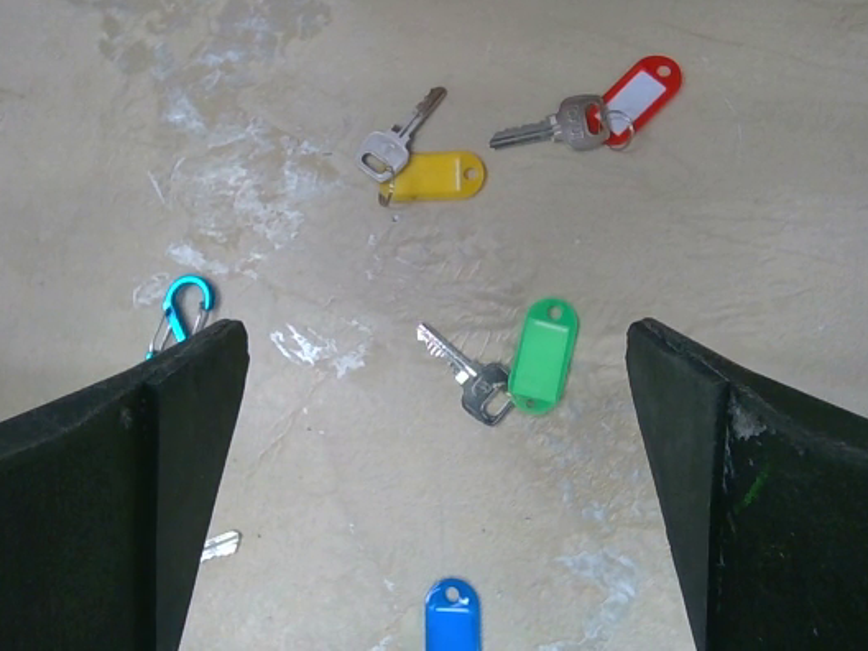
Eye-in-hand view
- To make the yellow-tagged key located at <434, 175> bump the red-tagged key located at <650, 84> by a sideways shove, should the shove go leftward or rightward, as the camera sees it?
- rightward
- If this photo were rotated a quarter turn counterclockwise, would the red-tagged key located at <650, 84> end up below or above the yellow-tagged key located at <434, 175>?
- above
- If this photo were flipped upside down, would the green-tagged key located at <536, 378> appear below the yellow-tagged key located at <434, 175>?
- no
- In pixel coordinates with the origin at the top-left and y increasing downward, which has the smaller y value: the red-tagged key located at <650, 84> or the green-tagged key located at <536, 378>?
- the red-tagged key
